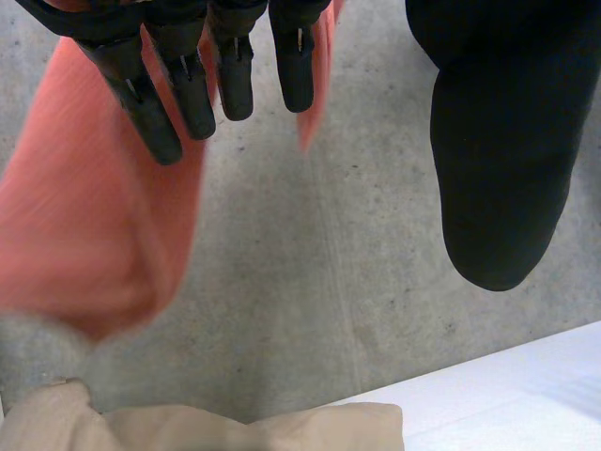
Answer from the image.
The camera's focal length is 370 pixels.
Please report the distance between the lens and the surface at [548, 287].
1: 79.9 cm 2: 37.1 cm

1

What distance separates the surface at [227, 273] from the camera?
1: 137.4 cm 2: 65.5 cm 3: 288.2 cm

2

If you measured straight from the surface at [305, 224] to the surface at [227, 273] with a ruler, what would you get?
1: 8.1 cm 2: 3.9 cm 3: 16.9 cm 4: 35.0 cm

3

